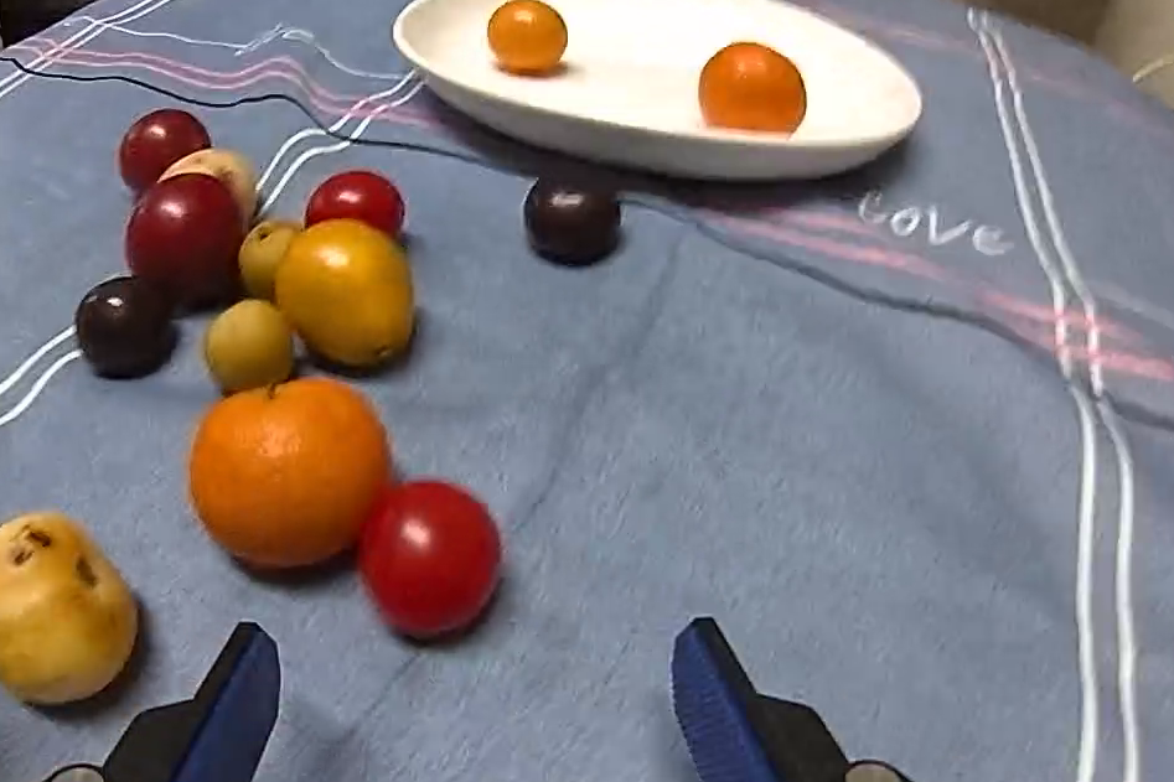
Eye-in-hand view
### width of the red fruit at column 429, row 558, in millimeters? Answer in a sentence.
For the red fruit at column 429, row 558, the width is 29 millimeters.

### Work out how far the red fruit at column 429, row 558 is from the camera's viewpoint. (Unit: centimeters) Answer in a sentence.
The distance from the camera to the red fruit at column 429, row 558 is 14.2 centimeters.

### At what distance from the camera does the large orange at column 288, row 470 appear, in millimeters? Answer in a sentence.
The range from the camera to the large orange at column 288, row 470 is 144 millimeters.

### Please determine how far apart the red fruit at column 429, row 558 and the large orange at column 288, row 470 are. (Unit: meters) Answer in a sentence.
distance from the red fruit at column 429, row 558 to the large orange at column 288, row 470 is roughly 0.032 meters

